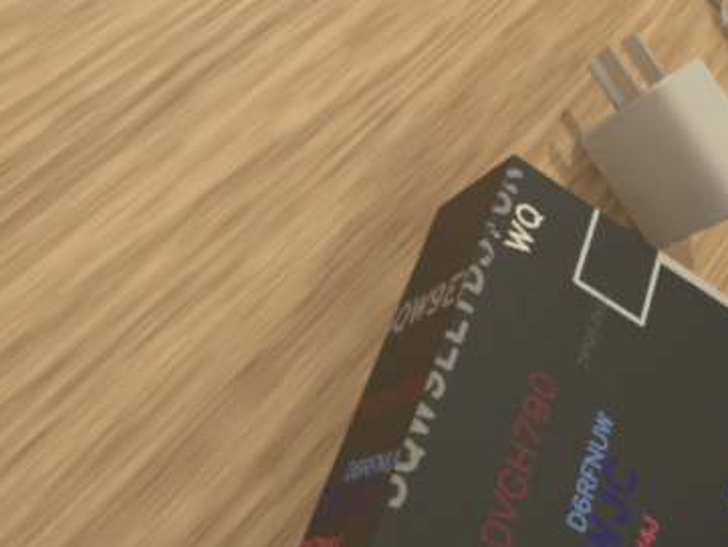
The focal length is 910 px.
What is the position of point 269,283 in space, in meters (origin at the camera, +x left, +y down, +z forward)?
(0.025, 0.003, 0.236)

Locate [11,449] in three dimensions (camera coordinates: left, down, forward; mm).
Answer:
(78, 39, 196)

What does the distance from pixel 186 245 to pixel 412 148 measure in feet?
0.26

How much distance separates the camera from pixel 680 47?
338 mm

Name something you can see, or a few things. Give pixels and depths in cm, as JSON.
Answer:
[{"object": "box", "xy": [557, 463], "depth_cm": 21.1}, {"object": "charger", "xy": [674, 146], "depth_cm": 27.2}]

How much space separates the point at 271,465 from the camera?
0.22 m

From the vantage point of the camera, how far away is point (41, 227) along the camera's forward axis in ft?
0.70

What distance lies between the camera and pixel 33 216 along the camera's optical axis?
214 mm

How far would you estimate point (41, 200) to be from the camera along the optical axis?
0.708 ft

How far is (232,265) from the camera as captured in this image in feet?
0.77

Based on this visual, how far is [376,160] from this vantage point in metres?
0.26

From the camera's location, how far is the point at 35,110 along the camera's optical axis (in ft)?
0.73
